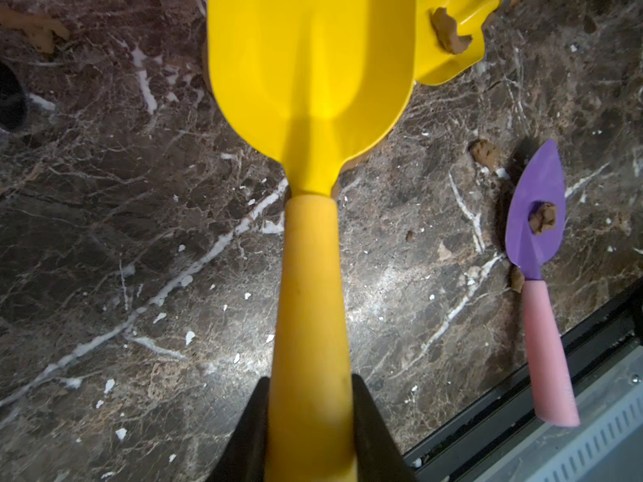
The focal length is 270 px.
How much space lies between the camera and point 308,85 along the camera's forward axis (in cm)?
9.7

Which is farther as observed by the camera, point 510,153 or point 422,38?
point 510,153

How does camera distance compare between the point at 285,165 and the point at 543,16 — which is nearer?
the point at 285,165

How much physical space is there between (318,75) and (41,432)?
245 mm

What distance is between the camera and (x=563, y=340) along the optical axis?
278 millimetres

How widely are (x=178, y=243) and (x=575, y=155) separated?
36.1 cm

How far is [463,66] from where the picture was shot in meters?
0.21

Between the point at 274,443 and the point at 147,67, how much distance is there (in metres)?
0.20

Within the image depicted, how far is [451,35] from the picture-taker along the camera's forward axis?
0.20 metres

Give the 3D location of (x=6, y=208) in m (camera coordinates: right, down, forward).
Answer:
(-0.185, -0.018, 0.146)

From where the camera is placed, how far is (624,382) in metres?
0.30

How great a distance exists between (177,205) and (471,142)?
239mm

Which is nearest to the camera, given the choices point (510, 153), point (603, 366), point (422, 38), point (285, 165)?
point (285, 165)

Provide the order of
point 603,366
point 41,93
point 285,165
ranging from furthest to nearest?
point 603,366
point 41,93
point 285,165

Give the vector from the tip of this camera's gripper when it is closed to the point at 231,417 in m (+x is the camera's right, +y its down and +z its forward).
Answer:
(-0.057, 0.068, 0.093)

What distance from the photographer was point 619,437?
0.30 m

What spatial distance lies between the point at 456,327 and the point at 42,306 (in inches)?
11.76

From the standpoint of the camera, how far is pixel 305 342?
70mm

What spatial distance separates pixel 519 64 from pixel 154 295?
34.8 cm

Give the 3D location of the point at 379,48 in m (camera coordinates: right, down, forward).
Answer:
(0.020, -0.062, 0.093)

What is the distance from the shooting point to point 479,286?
24.7cm

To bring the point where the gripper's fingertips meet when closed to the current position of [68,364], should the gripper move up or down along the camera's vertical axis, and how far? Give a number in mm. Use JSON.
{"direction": "down", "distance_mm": 24}

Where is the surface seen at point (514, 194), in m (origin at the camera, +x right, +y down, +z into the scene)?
(0.160, -0.037, 0.236)

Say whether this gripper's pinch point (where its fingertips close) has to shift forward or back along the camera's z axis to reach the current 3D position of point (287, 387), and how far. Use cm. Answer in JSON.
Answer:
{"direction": "back", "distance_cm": 2.8}

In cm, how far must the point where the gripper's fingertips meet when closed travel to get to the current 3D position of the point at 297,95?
9.8

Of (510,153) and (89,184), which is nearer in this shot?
(89,184)

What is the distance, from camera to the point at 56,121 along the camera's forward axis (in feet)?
0.49
